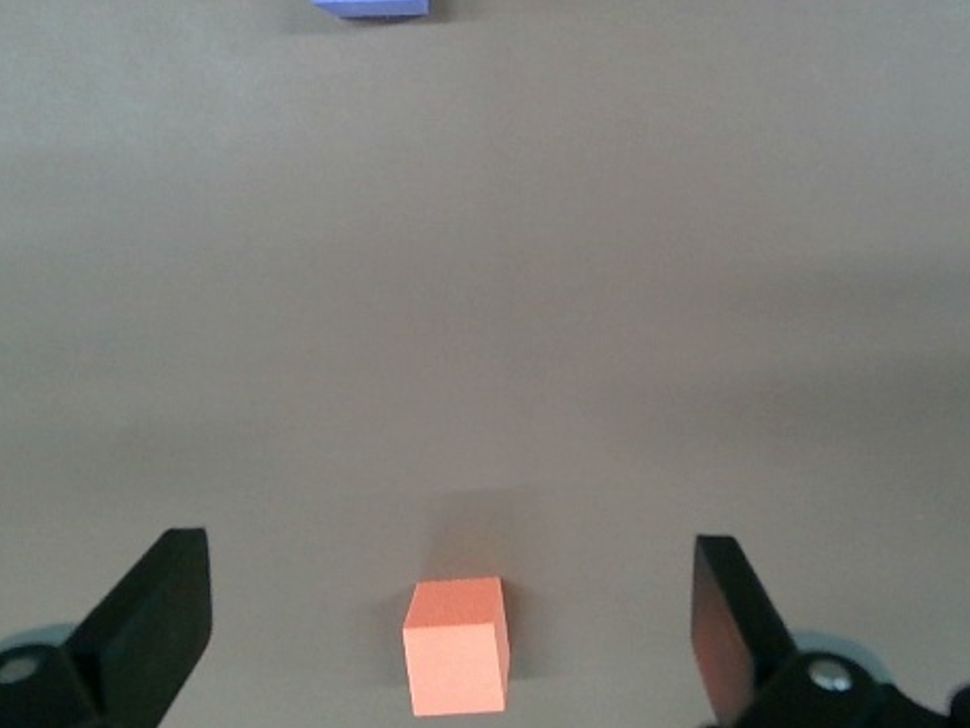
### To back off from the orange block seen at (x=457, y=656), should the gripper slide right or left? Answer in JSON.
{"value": "right"}

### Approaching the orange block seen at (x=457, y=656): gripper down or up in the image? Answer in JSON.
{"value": "down"}

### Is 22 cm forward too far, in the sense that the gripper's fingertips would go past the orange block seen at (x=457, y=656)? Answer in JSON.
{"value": false}

